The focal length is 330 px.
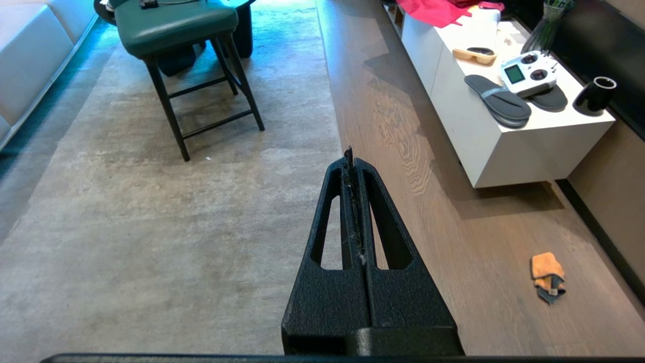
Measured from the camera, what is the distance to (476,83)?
3.774ft

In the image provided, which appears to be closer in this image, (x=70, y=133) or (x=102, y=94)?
(x=70, y=133)

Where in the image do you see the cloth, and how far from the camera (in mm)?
(547,277), 1106 mm

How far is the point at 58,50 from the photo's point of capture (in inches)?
75.25

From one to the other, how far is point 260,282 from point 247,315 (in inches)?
4.70

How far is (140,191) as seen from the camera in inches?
57.65

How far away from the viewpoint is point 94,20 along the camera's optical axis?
228.5 centimetres

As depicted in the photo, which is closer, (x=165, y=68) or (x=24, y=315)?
(x=24, y=315)

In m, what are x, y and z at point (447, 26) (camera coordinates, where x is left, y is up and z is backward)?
(-0.566, 0.733, -1.449)

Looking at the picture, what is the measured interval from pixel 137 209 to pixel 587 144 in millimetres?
1762

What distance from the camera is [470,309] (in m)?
1.086

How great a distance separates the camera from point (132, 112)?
1824 millimetres

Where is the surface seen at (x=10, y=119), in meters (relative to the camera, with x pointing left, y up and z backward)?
(1.526, 0.343, -1.585)

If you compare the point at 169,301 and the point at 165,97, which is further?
the point at 165,97

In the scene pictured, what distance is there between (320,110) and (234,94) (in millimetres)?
525

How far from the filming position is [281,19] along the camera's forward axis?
2.401 metres

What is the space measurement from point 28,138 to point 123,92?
0.534 m

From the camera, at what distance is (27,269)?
126.0cm
